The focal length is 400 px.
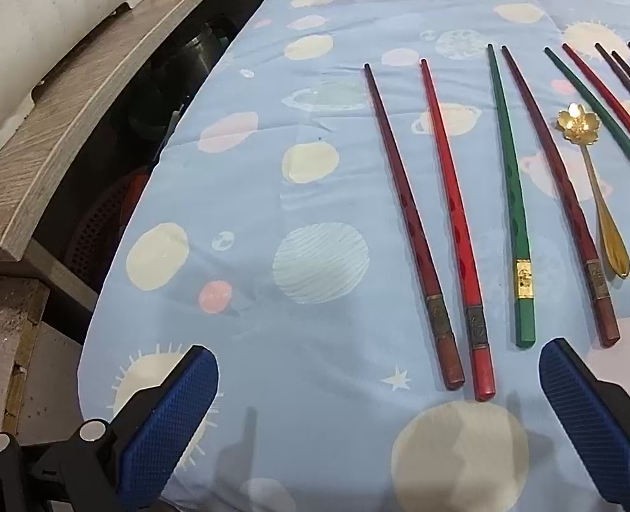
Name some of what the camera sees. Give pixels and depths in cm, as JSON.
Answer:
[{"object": "spoon", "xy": [614, 246], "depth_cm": 14.5}, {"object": "table", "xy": [259, 25], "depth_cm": 38.6}, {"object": "red chopstick", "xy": [459, 228], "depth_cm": 17.6}]

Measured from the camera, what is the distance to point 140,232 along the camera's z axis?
244 mm

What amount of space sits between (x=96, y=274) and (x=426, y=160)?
523 mm

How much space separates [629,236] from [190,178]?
267 millimetres

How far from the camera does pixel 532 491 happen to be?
0.111m

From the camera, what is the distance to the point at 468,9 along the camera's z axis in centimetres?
30.0

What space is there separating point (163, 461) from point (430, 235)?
14.9 centimetres

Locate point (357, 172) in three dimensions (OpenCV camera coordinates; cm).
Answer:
(2.3, -4.7, 21.8)

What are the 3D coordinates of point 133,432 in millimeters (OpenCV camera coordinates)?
(-42, 40, 76)

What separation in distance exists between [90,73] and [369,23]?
0.262 metres

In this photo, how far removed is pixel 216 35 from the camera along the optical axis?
0.640m

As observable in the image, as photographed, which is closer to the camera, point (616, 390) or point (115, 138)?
point (616, 390)

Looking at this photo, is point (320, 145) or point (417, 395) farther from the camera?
point (320, 145)

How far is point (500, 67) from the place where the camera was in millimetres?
241

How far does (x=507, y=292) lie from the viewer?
156mm

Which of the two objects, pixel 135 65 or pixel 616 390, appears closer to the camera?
pixel 616 390

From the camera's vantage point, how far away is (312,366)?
0.165 metres

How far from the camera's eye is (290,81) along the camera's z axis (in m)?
0.293
